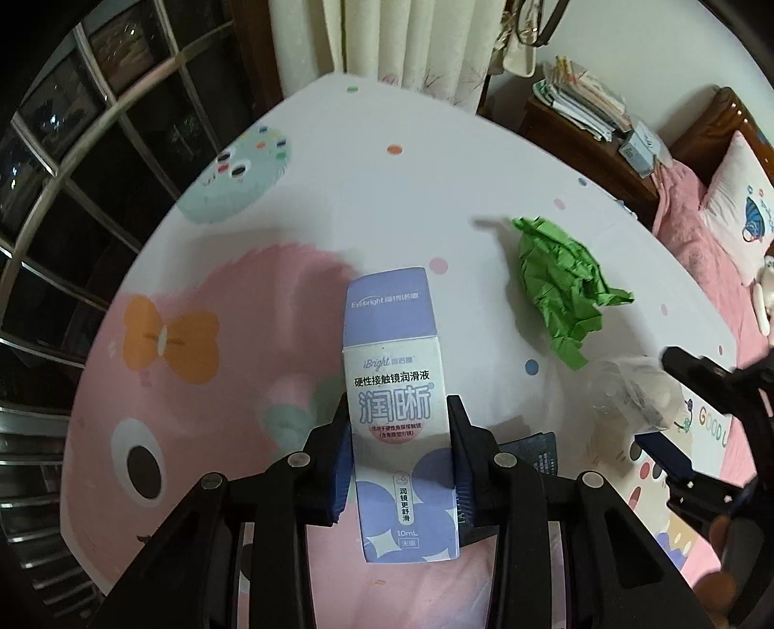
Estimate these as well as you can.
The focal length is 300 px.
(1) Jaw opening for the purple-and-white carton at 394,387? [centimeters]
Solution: 3.5
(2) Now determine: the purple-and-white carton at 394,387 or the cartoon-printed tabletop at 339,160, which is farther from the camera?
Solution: cartoon-printed tabletop
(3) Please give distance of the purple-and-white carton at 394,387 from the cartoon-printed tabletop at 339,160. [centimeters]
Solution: 23.1
